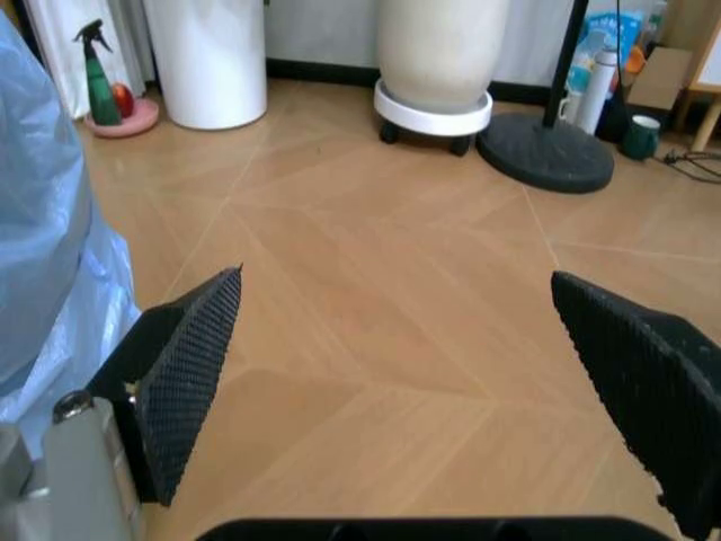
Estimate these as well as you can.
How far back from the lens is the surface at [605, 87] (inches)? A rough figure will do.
49 inches
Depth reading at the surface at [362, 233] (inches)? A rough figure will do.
34 inches
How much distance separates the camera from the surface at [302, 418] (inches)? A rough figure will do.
22 inches
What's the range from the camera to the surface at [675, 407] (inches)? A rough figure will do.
3 inches
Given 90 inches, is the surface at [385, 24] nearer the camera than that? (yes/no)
yes
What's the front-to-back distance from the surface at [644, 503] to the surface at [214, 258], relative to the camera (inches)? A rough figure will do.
11 inches
